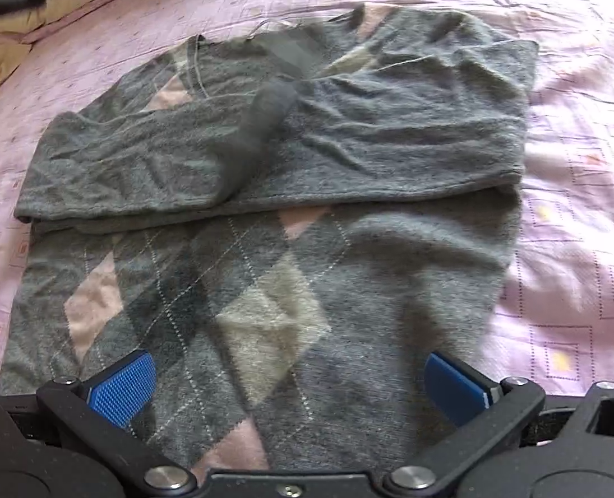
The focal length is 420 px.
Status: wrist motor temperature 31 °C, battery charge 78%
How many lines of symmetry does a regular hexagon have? A regular hexagon has six lines of symmetry.
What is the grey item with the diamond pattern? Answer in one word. sweater
Could you tell me how far apart point <384, 412> and the small grey argyle sweater located at <276, 295> really are in millimetres? Reply in plain English. The 3D distance between point <384, 412> and the small grey argyle sweater located at <276, 295> comes to 90 mm.
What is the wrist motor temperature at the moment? 31 °C
Work out whether point <138, 156> or the small grey argyle sweater located at <276, 295> is the more distant one. Reply in plain English. Out of point <138, 156> and the small grey argyle sweater located at <276, 295>, the one further from the camera is point <138, 156>.
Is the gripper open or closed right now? open
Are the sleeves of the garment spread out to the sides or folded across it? folded across it
Could you estimate how far point <384, 412> is from the camera in millimetres? Reply in plain English. From where the picture was taken, point <384, 412> is about 187 mm away.
